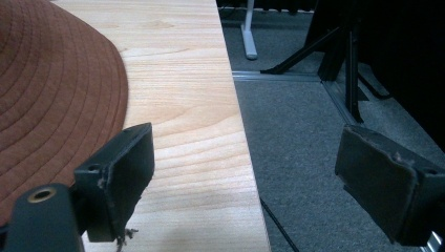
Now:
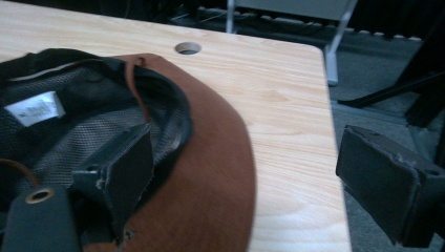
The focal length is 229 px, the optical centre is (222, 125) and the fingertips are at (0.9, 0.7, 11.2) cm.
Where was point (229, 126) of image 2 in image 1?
[88, 46]
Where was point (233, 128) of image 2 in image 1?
[95, 49]
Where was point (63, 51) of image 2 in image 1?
out of view
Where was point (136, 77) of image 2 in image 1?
out of view
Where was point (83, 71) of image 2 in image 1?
out of view
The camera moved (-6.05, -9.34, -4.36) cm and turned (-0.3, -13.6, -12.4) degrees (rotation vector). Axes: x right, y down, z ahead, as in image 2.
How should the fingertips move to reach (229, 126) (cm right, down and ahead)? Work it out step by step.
In image 1: (88, 46)
Lens distortion: small
Corrected for the turn = (88, 46) rotated by (0.3, 13.6, 12.4) degrees = (170, 33)
Parallax in y = 33 - 126 = -93 px
Pixels from centre = 33 - 125 = -92 px
Depth = (focal length * move down - pixels from centre * move ahead) / parallax = (229 * (-9.34) - (-92) * (-4.36)) / (-93) = (-2138.86 - 401.12) / (-93) = -2539.98 / (-93) = 27.3 cm
Right of the camera = (x - centre x) * depth / focal length = (229 - 222) * 27.3 / 229 = 0.8 cm
Down from the camera = (y - centre y) * depth / focal length = (126 - 125) * 27.3 / 229 = 0.1 cm
From the fingertips = (right, down, depth) - fingertips = (0.8, 0.1, 27.3) - (0.9, 0.7, 11.2) = (-0.1, -0.6, 16.1) cm
Would the fingertips close on that exact spot? no
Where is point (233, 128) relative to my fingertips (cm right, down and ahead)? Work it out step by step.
In image 1: (95, 49)
Lens distortion: small
Corrected for the turn = (95, 49) rotated by (0.3, 13.6, 12.4) degrees = (175, 36)
Parallax in y = 36 - 128 = -92 px
Pixels from centre = 36 - 125 = -89 px
Depth = (focal length * move down - pixels from centre * move ahead) / parallax = (229 * (-9.34) - (-89) * (-4.36)) / (-92) = (-2138.86 - 388.04) / (-92) = -2526.9 / (-92) = 27.5 cm
Right of the camera = (x - centre x) * depth / focal length = (233 - 222) * 27.5 / 229 = 1.3 cm
Down from the camera = (y - centre y) * depth / focal length = (128 - 125) * 27.5 / 229 = 0.4 cm
From the fingertips = (right, down, depth) - fingertips = (1.3, 0.4, 27.5) - (0.9, 0.7, 11.2) = (0.4, -0.3, 16.3) cm
Would the fingertips close on that exact spot? no
